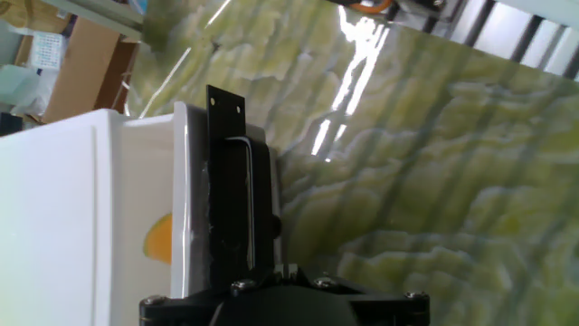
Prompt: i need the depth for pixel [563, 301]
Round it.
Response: 12 inches

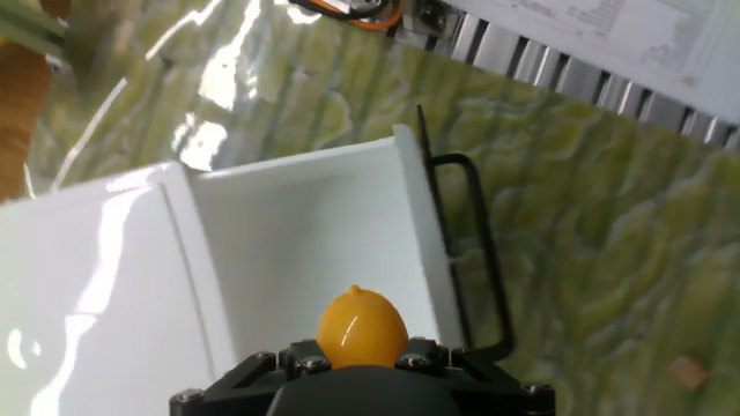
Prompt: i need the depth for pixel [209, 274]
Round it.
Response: 12 inches

